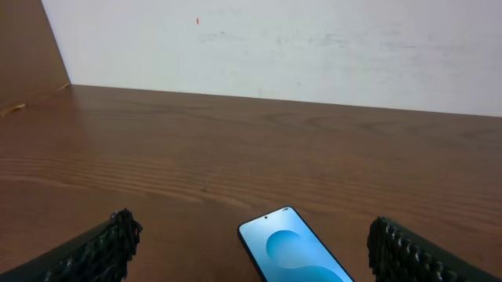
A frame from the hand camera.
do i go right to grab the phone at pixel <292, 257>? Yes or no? yes
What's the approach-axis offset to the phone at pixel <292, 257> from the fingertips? around 107 millimeters
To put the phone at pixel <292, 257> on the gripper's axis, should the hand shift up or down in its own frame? down
